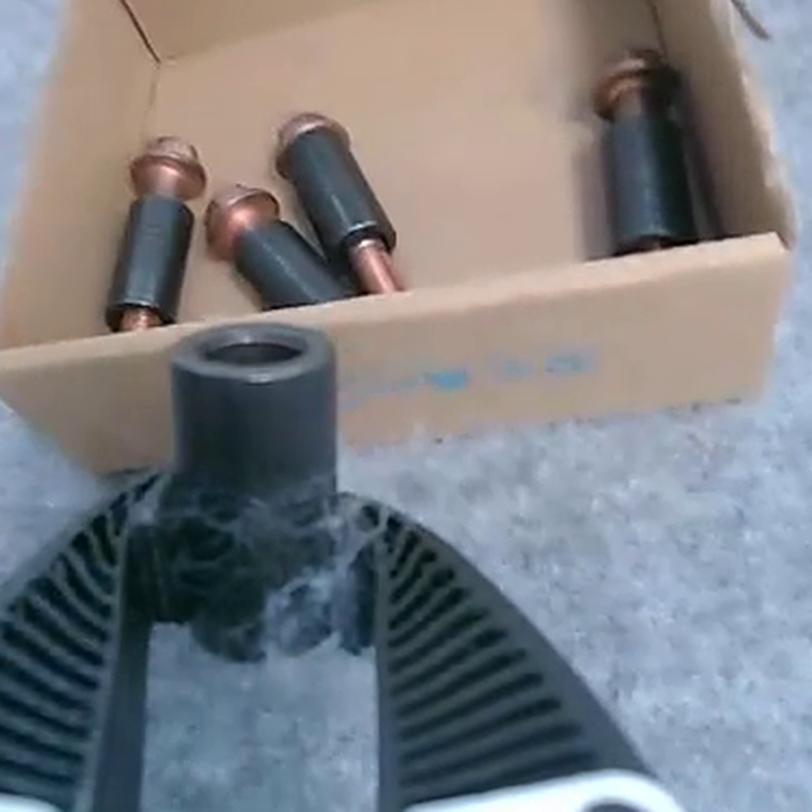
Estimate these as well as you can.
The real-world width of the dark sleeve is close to 1.6 cm.
